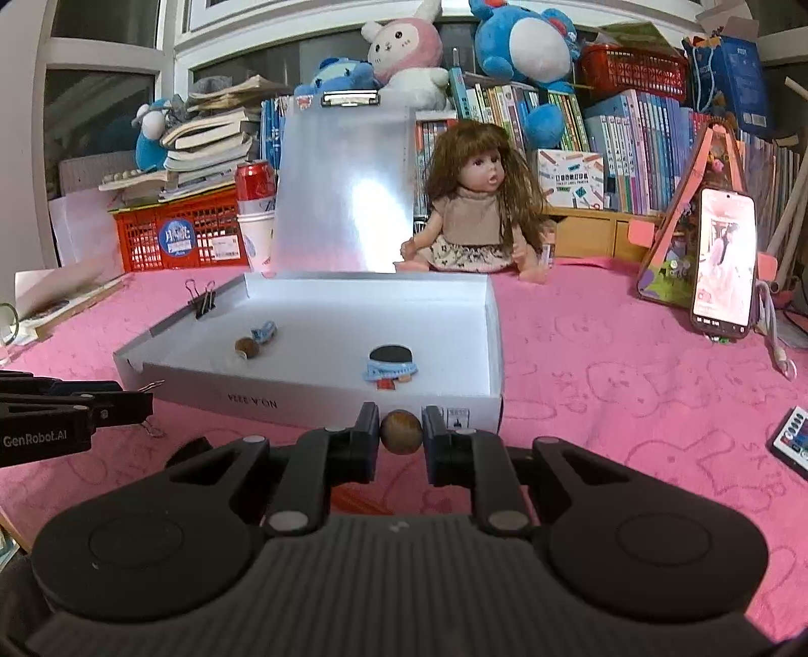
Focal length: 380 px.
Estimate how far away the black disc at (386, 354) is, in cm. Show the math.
Actual size ≈ 3.3 cm
Edges: (370, 354), (411, 354)
Size in the image = 411 - 370 = 41 px
Distance = focal length * actual size / size in the image = 380 * 3.3 / 41 = 30.6 cm
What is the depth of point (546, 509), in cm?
7.1
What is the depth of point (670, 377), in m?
0.255
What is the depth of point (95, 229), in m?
0.607
